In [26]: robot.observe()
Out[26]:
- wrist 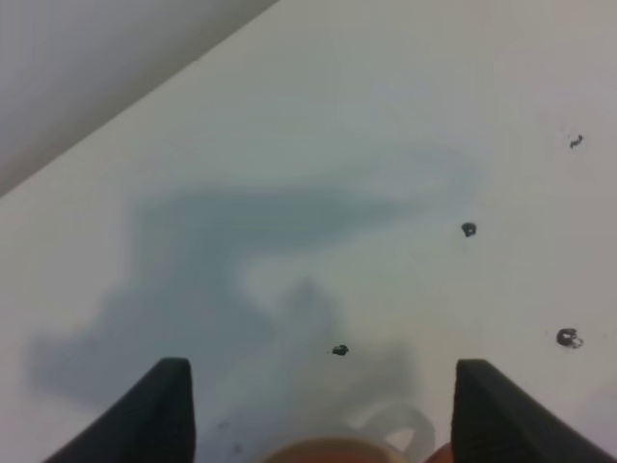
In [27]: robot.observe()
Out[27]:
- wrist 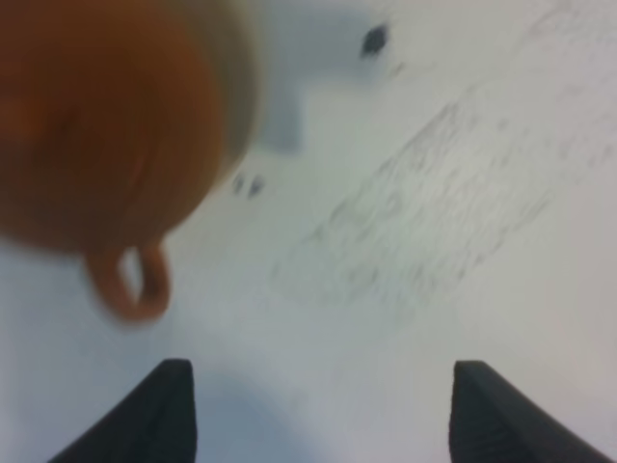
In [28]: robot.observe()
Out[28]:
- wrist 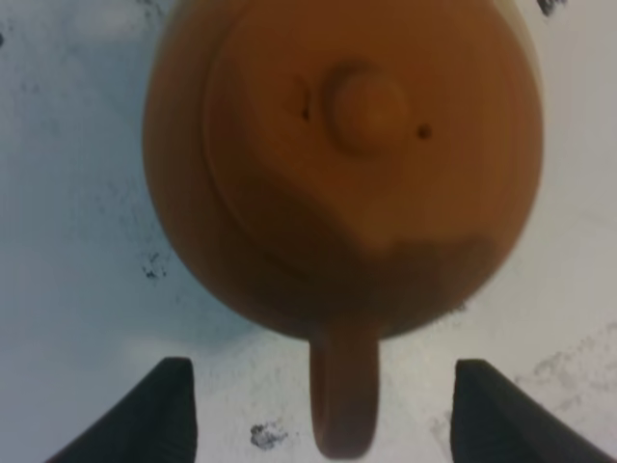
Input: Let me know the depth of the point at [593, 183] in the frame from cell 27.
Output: about 0.209 m
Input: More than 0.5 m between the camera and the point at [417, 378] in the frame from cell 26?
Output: no
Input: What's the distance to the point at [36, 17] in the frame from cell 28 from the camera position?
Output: about 0.161 m
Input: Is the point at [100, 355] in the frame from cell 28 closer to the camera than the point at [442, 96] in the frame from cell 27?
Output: yes
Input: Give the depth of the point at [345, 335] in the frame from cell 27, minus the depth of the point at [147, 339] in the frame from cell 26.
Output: -0.090 m
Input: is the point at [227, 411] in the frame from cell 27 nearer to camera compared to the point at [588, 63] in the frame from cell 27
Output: no
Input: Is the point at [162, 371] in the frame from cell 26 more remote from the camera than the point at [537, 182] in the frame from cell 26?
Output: no
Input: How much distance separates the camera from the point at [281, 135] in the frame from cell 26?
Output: about 0.358 m
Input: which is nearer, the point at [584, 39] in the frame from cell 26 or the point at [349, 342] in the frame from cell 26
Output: the point at [349, 342] in the frame from cell 26
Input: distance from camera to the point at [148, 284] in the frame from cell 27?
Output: about 0.216 m
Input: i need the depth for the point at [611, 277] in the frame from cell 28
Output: about 0.169 m
